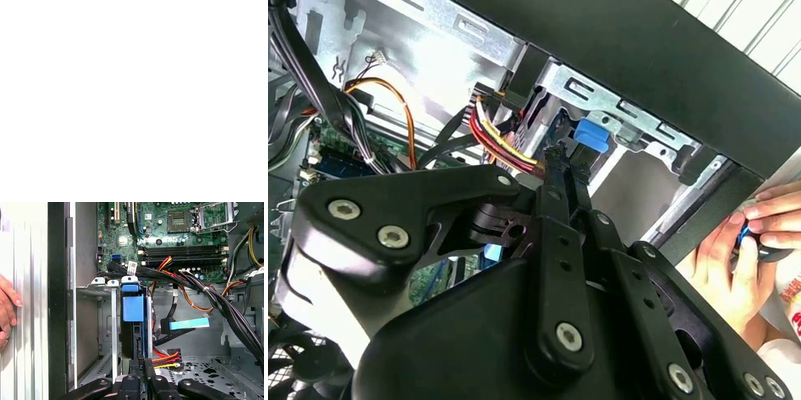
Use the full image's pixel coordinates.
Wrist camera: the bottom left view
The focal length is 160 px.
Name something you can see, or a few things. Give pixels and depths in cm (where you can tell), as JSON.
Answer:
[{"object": "green motherboard", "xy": [165, 226], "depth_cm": 31.0}, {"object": "disk", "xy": [132, 307], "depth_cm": 17.2}, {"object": "pale blue tag", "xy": [189, 323]}]

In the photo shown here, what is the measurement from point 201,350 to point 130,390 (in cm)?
26.6

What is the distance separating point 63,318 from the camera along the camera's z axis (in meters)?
0.162

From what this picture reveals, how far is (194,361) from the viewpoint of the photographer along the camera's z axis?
1.012 feet

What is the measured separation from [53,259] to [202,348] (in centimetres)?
29.5

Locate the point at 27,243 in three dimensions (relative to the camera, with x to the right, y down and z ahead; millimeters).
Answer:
(-226, -128, 354)

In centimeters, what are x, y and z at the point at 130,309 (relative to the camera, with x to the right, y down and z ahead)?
(-0.1, 0.8, 17.2)

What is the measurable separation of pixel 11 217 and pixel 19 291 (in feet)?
0.539

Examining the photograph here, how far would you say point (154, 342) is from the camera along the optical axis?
0.734ft

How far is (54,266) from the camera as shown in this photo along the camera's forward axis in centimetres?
16.3

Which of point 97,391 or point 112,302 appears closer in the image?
point 97,391

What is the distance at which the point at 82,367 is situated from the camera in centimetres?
22.5

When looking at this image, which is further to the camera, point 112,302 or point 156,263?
point 156,263

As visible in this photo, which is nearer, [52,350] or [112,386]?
[112,386]

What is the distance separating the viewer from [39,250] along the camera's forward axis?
35.1 centimetres

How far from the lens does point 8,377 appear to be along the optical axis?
1.148 feet

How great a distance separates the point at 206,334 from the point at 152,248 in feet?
0.638

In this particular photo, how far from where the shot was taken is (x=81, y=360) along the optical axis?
0.743 feet
